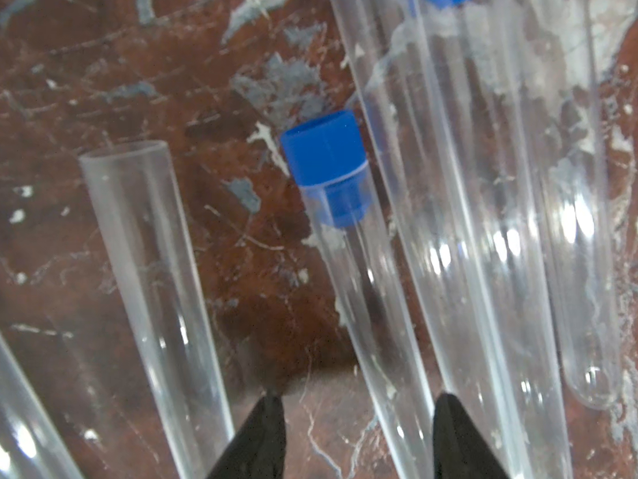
**For alignment with the blue stopper at (322, 145), what lateral step should the arm take? Use cm.**
Left: 0.7 cm

**What's the approach-axis offset to the blue stopper at (322, 145) from the fingertips? Use cm.**
0.7 cm

**If I want the fingers aimed exactly at the tube at (130, 172), how do I shift them without going forward? Use cm.**
Left: 4.9 cm, up: 5.4 cm

**Is moving up or moving down in the wrist cam view what aims the gripper at the blue stopper at (322, 145)?**
Up

